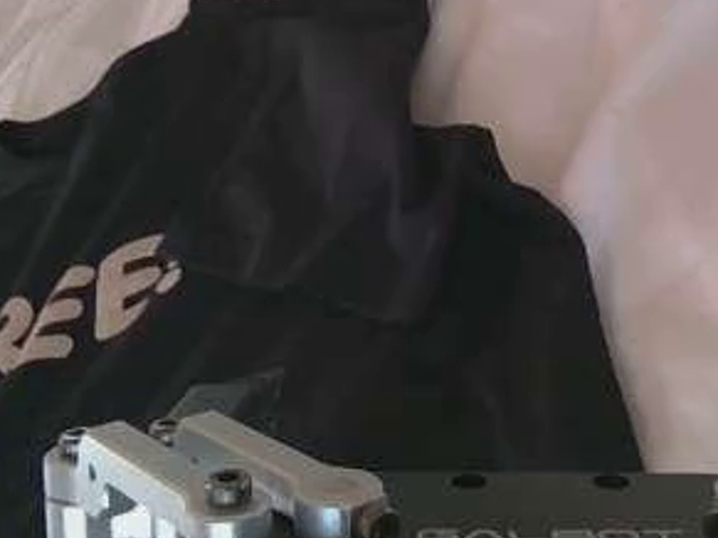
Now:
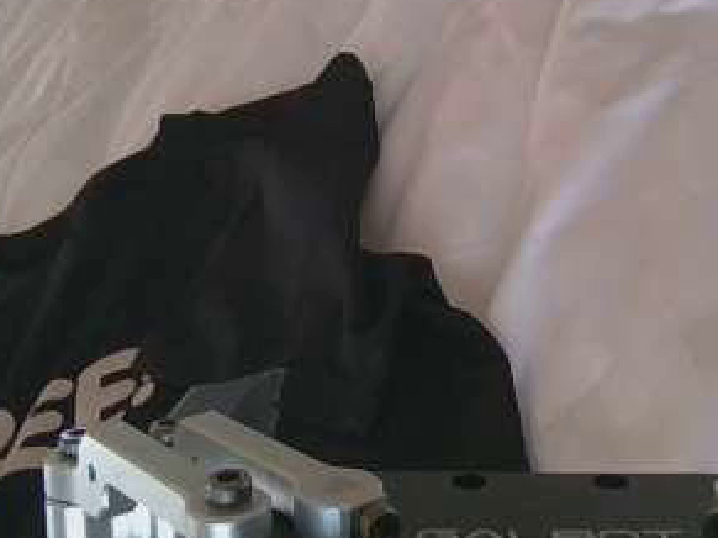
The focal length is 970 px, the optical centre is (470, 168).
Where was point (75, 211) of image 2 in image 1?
[99, 95]
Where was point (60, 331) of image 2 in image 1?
[81, 218]
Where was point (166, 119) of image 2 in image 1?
[196, 1]
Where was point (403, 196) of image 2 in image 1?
[460, 67]
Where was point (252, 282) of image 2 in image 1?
[289, 163]
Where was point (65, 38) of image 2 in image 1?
out of view
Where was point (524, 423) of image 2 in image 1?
[603, 311]
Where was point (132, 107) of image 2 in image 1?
out of view
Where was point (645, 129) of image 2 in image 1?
out of view
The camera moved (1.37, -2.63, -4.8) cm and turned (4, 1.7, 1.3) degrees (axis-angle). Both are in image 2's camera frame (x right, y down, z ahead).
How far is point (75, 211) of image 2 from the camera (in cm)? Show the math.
Match in image 1: (99, 95)
Lens distortion: small
Corrected for the turn = (99, 95) rotated by (-4, -1.7, -1.3) degrees = (66, 171)
Parallax in y = 171 - 211 = -40 px
Pixels from centre = 171 - 168 = 3 px
Depth = (focal length · move down - pixels from centre · move ahead) / parallax = (970 · (-2.63) - 3 · (-4.8)) / (-40) = (-2551.1 - (-14.4)) / (-40) = -2536.7 / (-40) = 63.4 cm
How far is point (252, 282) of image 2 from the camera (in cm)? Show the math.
Match in image 1: (289, 163)
Lens distortion: small
Corrected for the turn = (289, 163) rotated by (-4, -1.7, -1.3) degrees = (259, 235)
Parallax in y = 235 - 282 = -47 px
Pixels from centre = 235 - 168 = 67 px
Depth = (focal length · move down - pixels from centre · move ahead) / parallax = (970 · (-2.63) - 67 · (-4.8)) / (-47) = (-2551.1 - (-321.6)) / (-47) = -2229.5 / (-47) = 47.4 cm
